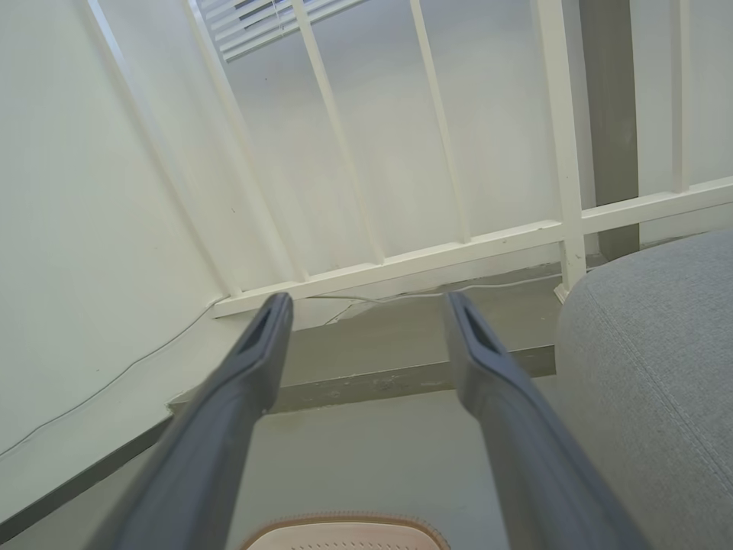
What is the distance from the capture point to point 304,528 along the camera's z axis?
0.468 m

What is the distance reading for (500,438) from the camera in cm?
7.6

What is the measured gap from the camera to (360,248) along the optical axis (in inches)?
42.64

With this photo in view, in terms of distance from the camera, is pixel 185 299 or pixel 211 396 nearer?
pixel 211 396

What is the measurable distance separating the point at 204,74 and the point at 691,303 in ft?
3.159

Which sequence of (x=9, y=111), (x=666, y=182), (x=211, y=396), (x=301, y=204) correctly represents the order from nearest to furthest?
(x=211, y=396), (x=9, y=111), (x=666, y=182), (x=301, y=204)

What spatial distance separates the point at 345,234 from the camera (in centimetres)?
107.0

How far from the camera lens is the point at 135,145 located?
30.83 inches

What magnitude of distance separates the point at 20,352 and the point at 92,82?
22.54 inches

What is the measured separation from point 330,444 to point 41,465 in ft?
2.165

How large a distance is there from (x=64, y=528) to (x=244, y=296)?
0.625m

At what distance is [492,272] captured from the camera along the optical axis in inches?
39.86

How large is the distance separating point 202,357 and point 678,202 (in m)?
1.097

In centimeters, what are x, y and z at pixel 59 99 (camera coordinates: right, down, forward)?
(-60.5, -34.7, 69.1)

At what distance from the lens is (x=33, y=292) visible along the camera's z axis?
0.718 m

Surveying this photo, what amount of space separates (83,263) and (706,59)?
1.272 metres

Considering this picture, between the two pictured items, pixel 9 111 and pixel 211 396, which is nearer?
pixel 211 396

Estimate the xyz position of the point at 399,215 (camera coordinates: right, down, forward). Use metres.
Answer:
(0.092, -0.163, 1.028)

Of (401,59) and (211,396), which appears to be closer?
(211,396)

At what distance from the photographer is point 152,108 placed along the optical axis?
2.570ft

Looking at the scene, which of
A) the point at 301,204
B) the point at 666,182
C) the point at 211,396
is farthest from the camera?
the point at 301,204

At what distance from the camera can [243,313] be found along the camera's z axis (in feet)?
3.270

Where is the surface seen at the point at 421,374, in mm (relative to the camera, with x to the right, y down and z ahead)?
(114, 206, 777)
